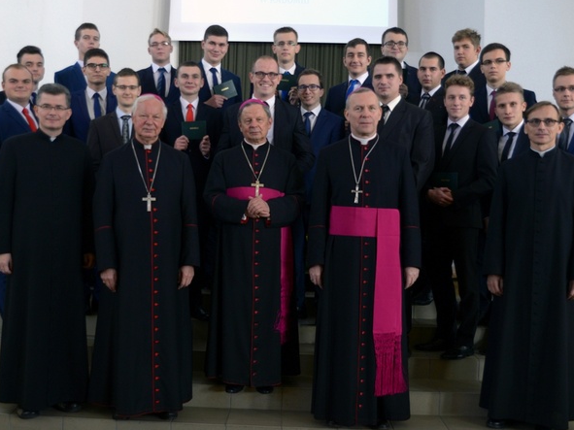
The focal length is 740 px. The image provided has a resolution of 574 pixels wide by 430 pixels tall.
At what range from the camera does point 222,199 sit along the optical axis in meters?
4.22

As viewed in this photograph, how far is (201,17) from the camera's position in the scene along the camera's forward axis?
32.0 feet

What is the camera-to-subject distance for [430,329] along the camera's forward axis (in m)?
5.04

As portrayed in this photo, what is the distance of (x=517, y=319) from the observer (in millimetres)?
4073

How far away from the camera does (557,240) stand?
401 cm

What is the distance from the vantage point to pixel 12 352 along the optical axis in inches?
156

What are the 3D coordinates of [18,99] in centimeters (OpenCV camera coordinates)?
(-175, -76, 479)

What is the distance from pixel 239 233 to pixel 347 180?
694mm

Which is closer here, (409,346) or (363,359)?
(363,359)

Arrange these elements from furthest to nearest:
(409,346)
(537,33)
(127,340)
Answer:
(537,33), (409,346), (127,340)

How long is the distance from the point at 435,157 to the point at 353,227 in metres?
1.09

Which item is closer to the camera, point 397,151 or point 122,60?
point 397,151

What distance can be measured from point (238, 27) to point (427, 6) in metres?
2.55

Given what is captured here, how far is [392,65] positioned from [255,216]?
131cm

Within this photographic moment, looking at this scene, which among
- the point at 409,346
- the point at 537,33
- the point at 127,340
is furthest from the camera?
the point at 537,33

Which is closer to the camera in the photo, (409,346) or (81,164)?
(81,164)

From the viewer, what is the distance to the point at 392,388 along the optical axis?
3980 mm

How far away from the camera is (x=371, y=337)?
401cm

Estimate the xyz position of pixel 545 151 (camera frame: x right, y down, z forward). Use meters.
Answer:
(1.41, -0.34, 4.08)

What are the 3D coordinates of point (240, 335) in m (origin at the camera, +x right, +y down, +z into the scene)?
(-0.27, 0.69, 4.22)

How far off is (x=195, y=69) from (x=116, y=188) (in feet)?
4.22

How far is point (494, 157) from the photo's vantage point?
463 centimetres

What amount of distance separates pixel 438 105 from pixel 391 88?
816 millimetres
